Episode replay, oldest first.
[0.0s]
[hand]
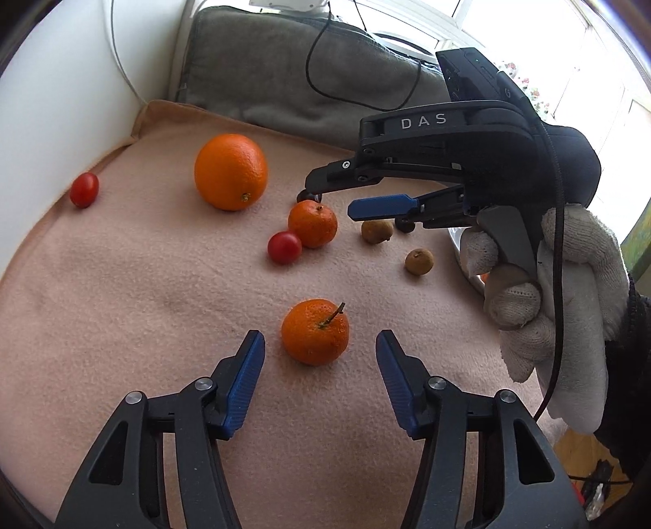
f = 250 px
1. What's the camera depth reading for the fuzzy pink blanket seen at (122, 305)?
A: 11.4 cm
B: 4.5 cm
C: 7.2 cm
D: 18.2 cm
A
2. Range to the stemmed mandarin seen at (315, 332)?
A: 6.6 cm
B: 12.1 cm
B
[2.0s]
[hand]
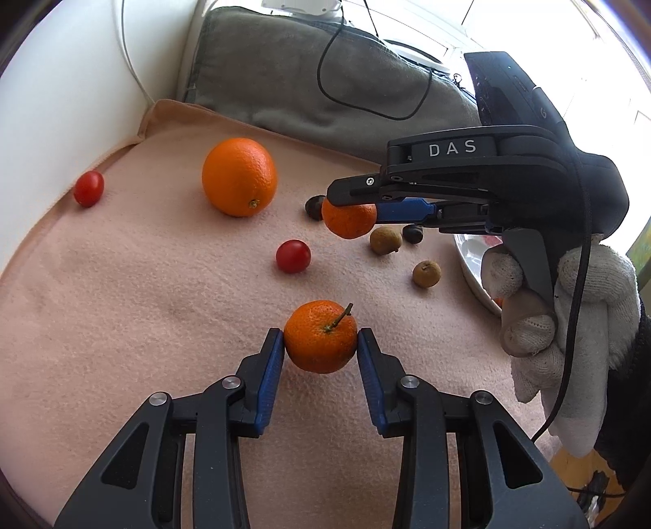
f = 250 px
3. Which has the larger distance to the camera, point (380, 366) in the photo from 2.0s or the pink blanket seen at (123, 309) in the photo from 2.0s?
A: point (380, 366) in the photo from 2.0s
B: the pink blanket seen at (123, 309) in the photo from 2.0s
B
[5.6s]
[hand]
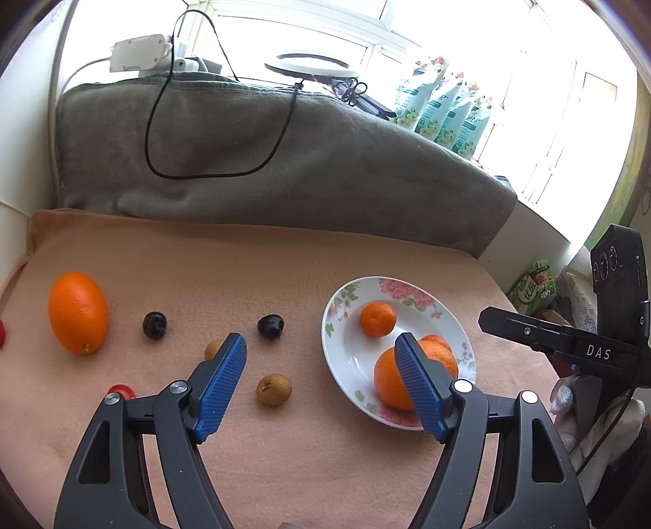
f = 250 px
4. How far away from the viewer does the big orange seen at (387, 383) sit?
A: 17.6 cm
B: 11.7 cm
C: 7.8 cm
A
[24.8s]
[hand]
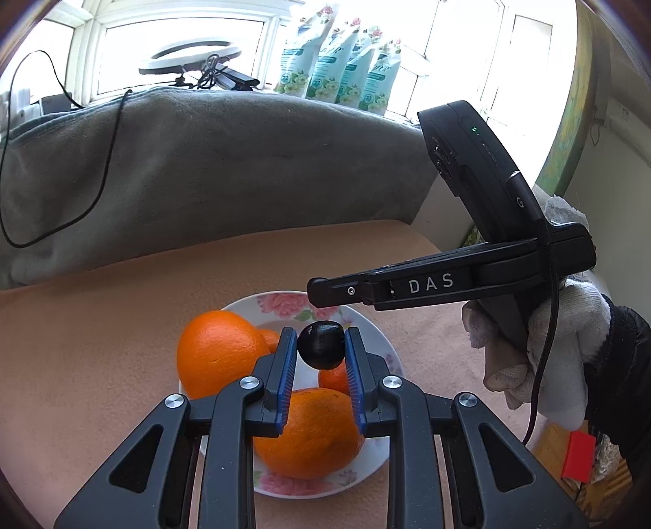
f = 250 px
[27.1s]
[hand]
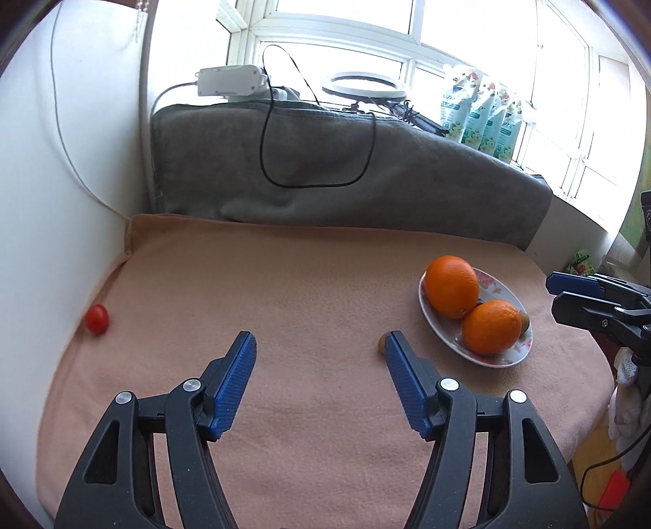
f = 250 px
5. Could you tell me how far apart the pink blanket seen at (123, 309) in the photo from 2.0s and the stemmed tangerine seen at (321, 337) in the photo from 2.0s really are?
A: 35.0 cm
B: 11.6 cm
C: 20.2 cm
B
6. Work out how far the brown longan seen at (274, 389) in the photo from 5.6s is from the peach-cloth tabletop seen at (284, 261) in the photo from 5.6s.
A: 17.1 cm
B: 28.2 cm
A
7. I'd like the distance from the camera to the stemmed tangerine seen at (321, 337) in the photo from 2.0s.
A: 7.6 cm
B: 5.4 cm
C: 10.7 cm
C
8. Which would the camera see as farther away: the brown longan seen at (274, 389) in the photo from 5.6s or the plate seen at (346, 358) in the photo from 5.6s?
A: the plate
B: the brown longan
A
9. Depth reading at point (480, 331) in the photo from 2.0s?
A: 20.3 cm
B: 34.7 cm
A
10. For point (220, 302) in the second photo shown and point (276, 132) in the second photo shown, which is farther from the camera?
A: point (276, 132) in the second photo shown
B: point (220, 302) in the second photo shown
A
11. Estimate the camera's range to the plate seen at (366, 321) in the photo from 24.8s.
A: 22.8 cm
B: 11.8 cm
A
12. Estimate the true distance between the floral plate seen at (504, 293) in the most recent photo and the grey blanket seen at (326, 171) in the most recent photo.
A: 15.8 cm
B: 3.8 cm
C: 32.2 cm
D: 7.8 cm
C
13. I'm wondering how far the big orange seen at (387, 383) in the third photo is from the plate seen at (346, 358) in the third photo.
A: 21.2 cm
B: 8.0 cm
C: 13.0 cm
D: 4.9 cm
D
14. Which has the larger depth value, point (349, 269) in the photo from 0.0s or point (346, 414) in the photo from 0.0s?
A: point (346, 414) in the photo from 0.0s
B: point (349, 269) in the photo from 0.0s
B
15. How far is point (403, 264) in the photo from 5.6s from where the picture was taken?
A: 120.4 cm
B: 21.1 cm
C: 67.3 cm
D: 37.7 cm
D
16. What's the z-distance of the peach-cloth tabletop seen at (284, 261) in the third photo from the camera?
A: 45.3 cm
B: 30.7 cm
B
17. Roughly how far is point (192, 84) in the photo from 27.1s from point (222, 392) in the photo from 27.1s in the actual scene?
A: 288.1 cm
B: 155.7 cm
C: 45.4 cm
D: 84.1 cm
C
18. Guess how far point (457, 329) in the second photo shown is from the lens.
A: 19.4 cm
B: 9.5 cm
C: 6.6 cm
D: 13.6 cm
A
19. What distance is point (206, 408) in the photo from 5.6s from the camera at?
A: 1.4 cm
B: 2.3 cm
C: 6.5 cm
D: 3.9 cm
C
